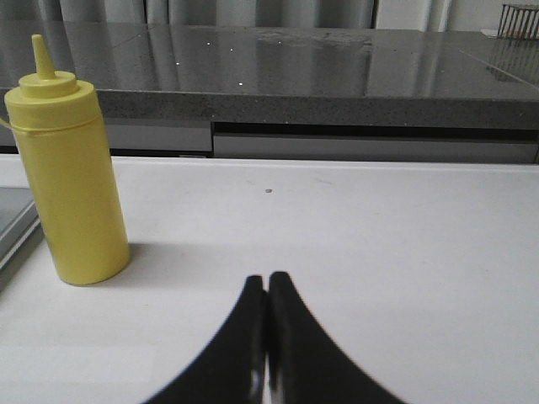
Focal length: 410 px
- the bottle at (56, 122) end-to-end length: 19.7 centimeters
